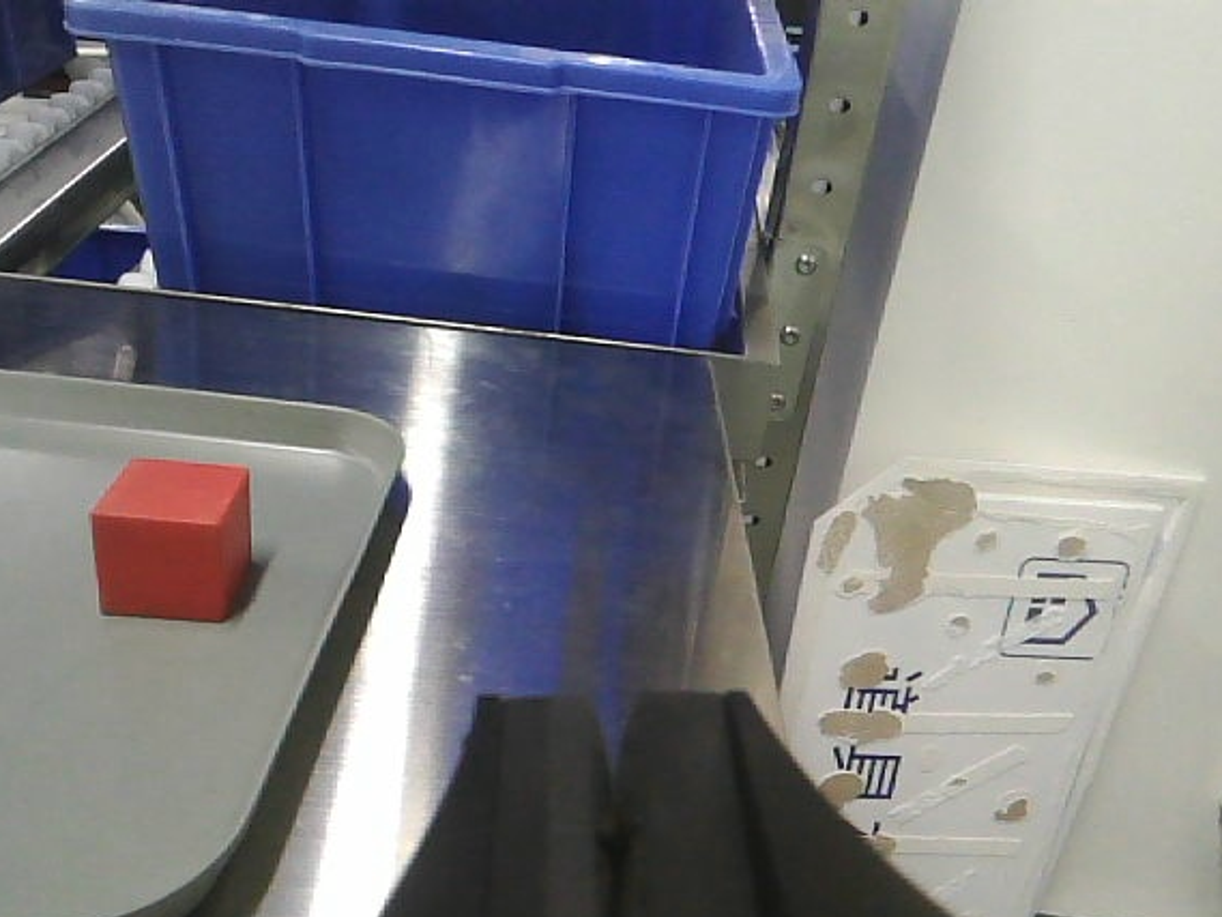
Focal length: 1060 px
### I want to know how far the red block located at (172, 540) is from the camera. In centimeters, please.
30.1

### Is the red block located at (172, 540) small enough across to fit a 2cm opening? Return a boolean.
False

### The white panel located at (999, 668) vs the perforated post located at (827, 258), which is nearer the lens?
perforated post

